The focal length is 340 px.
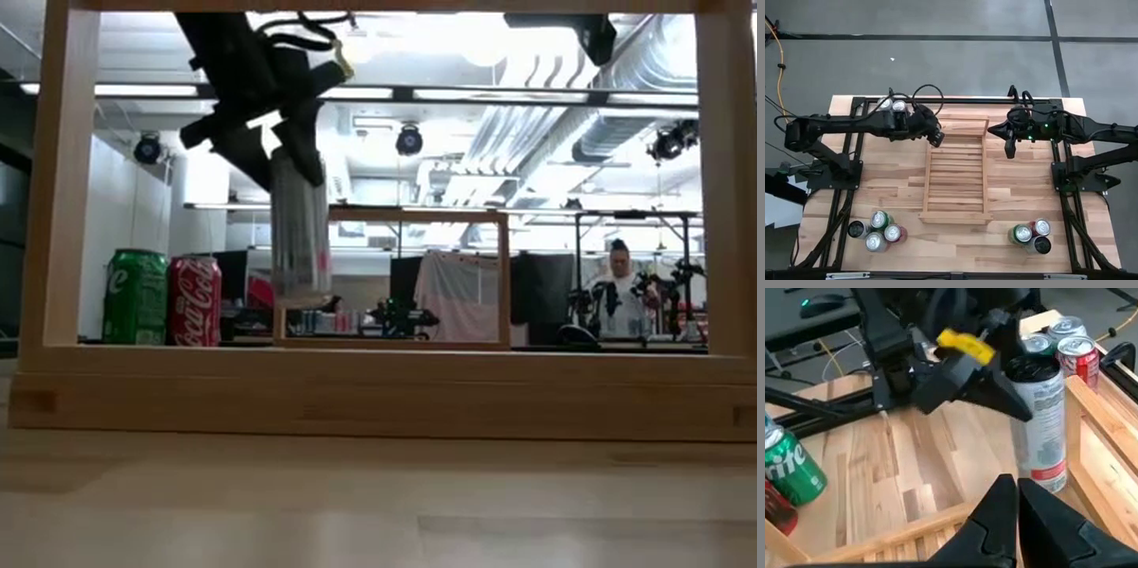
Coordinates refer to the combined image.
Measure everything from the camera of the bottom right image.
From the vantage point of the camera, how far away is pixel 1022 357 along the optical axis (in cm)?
34.4

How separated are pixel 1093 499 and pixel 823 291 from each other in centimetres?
104.3

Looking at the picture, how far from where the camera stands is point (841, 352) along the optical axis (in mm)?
2886

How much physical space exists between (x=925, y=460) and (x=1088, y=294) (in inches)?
104.07

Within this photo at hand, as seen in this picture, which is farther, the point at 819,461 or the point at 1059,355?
the point at 819,461

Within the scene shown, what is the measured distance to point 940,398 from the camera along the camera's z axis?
10.48 inches

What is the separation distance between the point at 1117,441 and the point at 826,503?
0.444m

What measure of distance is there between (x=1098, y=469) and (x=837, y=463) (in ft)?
1.421

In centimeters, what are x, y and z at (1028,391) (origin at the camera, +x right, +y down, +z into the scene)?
(7.1, -3.4, 30.8)

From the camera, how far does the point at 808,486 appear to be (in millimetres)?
546

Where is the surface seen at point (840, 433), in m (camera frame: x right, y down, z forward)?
(-0.209, 0.011, 0.684)

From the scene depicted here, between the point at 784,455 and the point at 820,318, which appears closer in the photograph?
the point at 784,455

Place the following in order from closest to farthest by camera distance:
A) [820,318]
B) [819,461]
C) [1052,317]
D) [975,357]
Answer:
[975,357] < [819,461] < [1052,317] < [820,318]

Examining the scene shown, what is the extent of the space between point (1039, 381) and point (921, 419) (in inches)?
14.95

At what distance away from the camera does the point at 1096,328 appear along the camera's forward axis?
7.447ft

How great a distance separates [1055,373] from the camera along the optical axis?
305 mm

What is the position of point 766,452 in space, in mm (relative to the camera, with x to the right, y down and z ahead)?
(-247, 32, 491)

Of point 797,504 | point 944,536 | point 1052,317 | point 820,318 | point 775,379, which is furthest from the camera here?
point 775,379

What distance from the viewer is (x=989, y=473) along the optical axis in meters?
0.518

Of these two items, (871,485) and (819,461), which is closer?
(871,485)

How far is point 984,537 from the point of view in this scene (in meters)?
0.065

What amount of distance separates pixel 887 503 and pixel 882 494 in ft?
0.076

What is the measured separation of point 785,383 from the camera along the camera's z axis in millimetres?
2705
